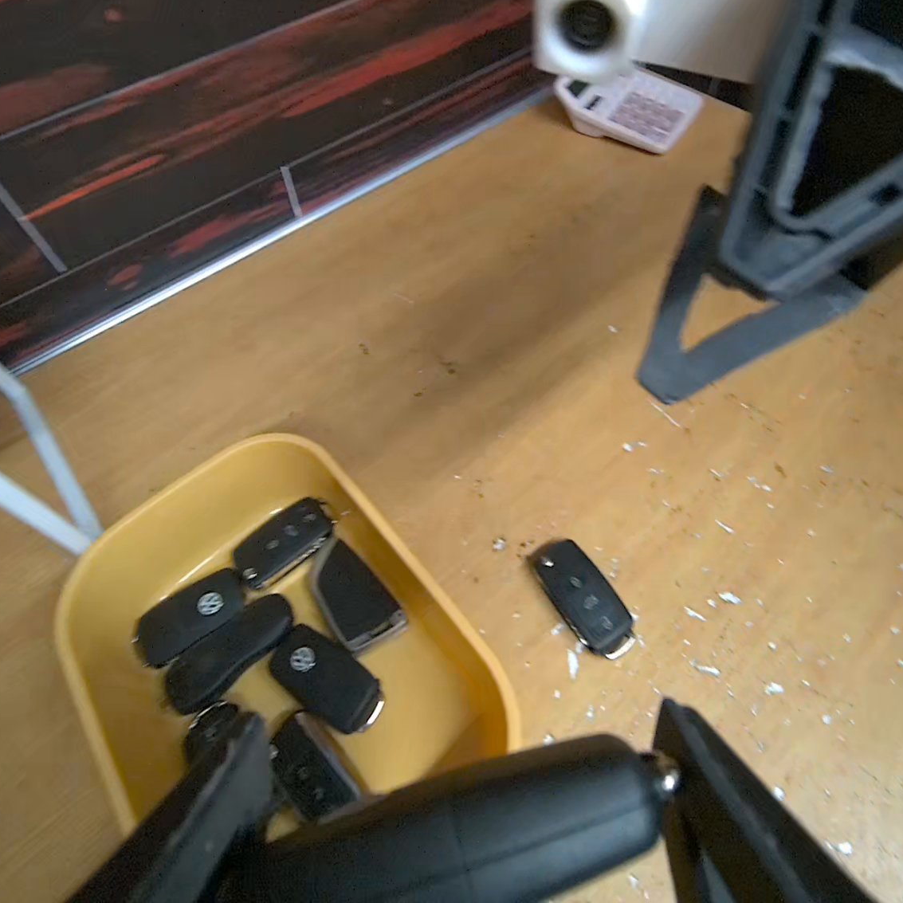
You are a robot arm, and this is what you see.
With 12 o'clock as straight ahead, which is closer to the direction of the black key fob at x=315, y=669 for a viewer in front of the camera looking back at it: 3 o'clock or 9 o'clock? Answer: 3 o'clock
If this photo were flipped upside down, would the black key fob appear above the black car key at x=299, y=529? Answer: Yes
